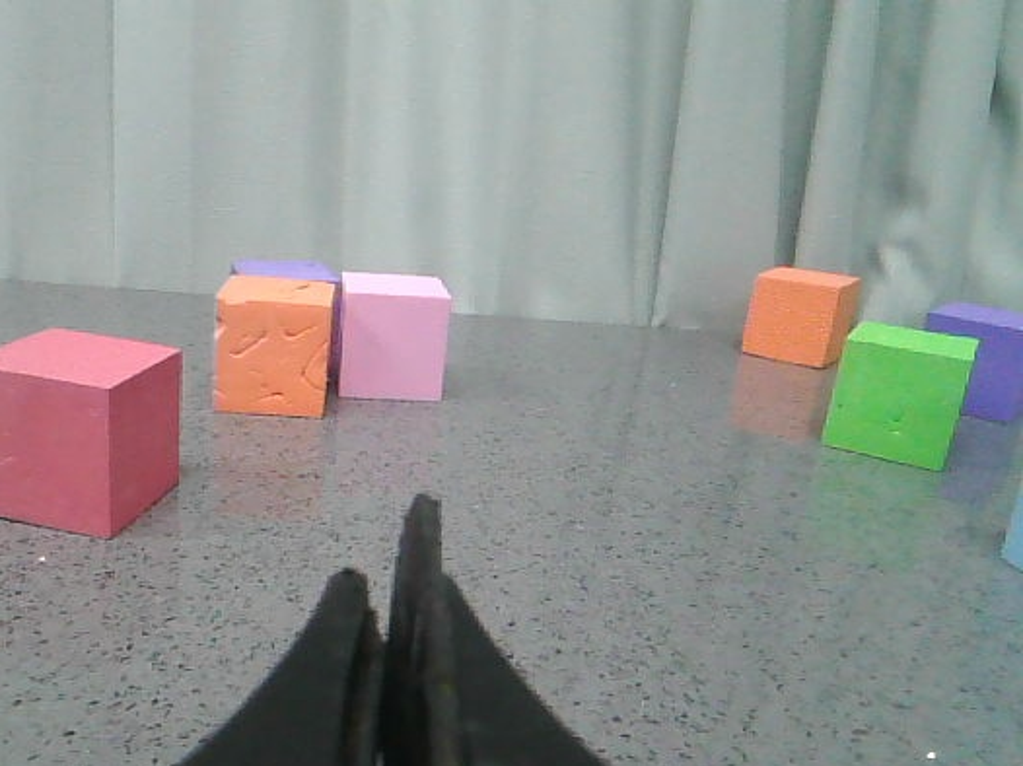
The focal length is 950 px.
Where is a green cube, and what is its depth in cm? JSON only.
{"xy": [899, 389], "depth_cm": 50.5}
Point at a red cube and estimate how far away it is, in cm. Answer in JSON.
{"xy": [74, 413], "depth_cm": 34.8}
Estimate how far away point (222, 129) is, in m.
0.74
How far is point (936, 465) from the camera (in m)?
0.51
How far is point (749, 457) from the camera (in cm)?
50.4
